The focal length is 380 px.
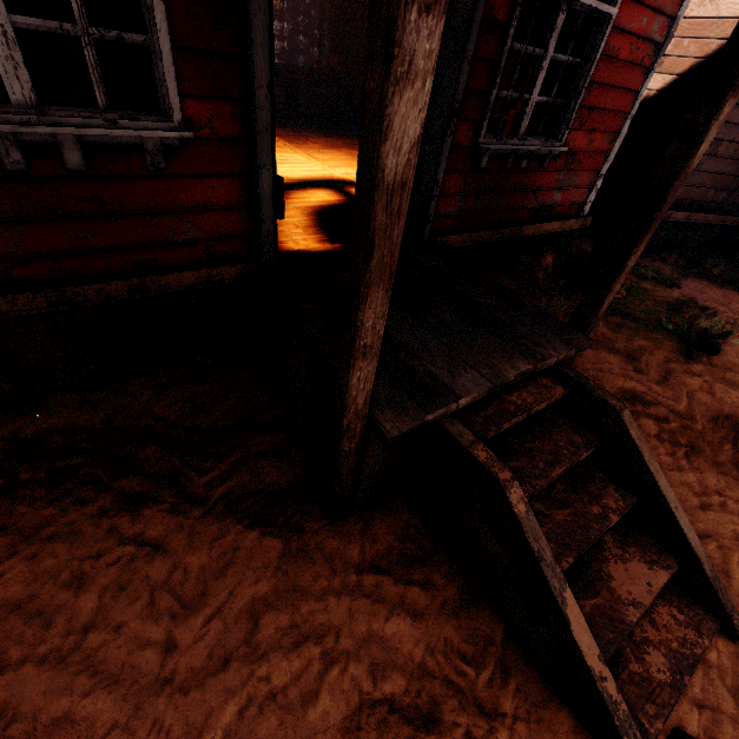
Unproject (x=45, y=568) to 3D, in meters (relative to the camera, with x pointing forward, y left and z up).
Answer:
(2.04, 1.74, -1.08)

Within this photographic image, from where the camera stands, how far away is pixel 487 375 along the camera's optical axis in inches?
91.6

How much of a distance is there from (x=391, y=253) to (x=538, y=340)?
6.09ft

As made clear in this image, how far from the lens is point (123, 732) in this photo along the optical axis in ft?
5.26

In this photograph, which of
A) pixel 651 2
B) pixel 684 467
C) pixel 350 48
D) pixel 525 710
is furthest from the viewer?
pixel 350 48

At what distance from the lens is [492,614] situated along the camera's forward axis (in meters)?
2.13

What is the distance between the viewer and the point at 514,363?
97.1 inches

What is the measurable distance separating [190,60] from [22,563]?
9.52 ft

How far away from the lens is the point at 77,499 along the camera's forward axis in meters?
2.35

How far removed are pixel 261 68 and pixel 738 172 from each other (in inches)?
308

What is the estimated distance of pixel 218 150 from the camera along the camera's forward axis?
2.47 m

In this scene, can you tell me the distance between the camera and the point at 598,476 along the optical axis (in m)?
2.52

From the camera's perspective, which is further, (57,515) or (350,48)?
(350,48)

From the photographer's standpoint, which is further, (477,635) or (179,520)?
(179,520)

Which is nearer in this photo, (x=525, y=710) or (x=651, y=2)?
(x=525, y=710)

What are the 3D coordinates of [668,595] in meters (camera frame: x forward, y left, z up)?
(2.29, -1.84, -1.39)

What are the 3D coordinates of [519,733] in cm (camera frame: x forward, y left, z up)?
(176, -71, -172)

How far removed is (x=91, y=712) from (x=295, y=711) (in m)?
0.87

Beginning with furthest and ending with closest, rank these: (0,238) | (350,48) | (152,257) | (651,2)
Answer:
(350,48) → (651,2) → (152,257) → (0,238)

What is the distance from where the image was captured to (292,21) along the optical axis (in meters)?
8.71

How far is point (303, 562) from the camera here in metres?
2.24

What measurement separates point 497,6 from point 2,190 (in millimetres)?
3585

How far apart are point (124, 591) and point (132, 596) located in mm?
66
